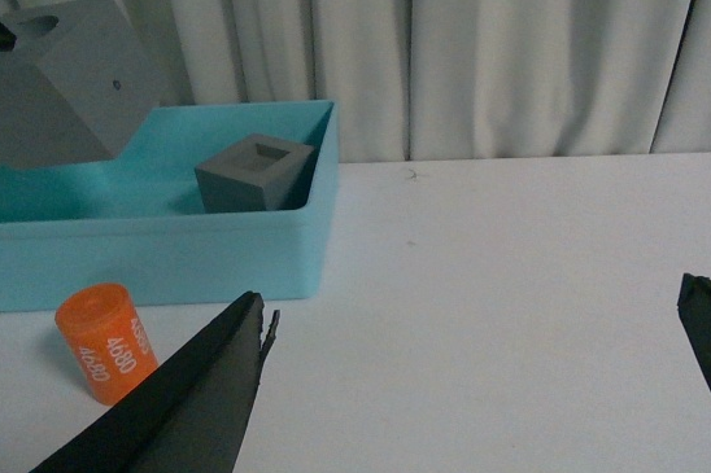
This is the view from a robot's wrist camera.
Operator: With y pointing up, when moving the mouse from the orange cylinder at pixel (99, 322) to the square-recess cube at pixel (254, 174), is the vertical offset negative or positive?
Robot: positive
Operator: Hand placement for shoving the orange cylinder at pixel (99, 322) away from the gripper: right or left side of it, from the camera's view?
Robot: right
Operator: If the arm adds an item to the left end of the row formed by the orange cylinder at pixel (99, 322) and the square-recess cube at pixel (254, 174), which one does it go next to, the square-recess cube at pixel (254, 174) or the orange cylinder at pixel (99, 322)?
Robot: the orange cylinder
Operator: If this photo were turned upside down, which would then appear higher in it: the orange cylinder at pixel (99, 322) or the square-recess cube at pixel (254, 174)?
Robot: the orange cylinder
